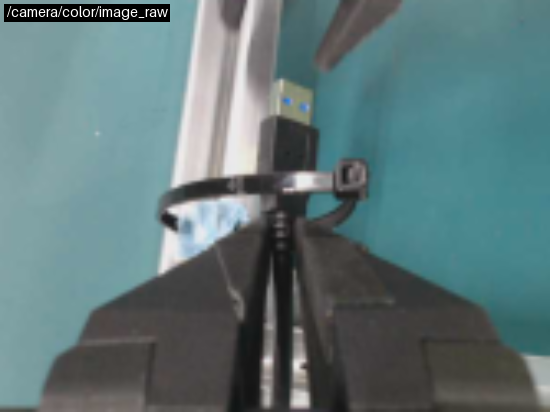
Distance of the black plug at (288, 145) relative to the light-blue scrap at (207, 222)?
Approx. 35 millimeters.
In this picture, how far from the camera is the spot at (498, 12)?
Approx. 282 millimeters.
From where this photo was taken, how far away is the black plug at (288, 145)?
Approx. 165 millimeters.
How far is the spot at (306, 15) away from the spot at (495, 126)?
Approx. 95 millimeters.
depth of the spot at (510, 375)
Approx. 69 millimeters.
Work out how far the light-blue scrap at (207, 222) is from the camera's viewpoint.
Approx. 179 millimeters.
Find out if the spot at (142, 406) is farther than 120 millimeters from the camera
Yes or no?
No.
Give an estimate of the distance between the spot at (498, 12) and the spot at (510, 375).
Approx. 252 millimeters.
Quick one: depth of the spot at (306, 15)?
Approx. 256 millimeters.
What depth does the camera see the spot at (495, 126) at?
Approx. 261 millimeters.
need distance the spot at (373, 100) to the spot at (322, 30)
Approx. 37 millimeters.
